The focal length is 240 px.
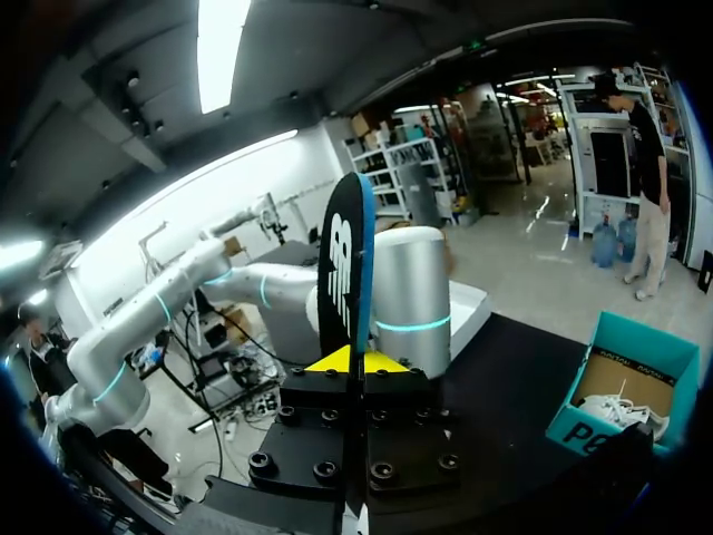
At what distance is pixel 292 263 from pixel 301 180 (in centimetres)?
332.3

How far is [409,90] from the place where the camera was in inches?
158.08

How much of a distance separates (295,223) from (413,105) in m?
3.61

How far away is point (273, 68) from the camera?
265.8 centimetres

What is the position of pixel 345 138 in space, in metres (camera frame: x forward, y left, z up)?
(4.916, 0.290, 2.856)

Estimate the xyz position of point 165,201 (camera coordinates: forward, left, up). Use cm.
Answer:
(342.3, 384.8, 122.8)

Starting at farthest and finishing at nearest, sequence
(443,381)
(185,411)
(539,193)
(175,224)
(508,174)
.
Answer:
(508,174)
(175,224)
(539,193)
(185,411)
(443,381)

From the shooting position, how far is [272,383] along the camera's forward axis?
1.72 metres

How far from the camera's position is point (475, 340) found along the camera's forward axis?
0.64m

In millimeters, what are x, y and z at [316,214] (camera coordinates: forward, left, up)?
(5025, 904, 1050)

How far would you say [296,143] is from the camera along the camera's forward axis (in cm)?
454.6

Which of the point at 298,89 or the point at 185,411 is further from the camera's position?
the point at 298,89

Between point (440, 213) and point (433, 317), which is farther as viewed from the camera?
point (440, 213)

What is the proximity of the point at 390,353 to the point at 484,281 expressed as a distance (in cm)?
215.1

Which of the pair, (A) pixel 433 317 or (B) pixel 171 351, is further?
(B) pixel 171 351

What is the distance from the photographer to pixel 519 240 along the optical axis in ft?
7.91

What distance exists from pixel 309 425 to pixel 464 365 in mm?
654

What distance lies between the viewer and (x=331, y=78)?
154.09 inches

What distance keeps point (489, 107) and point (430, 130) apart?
8.669ft

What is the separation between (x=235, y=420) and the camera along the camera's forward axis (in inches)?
56.15

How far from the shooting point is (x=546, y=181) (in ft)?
12.46

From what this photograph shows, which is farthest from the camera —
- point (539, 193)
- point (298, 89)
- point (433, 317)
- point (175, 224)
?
point (298, 89)

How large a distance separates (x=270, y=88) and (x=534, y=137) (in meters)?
6.27
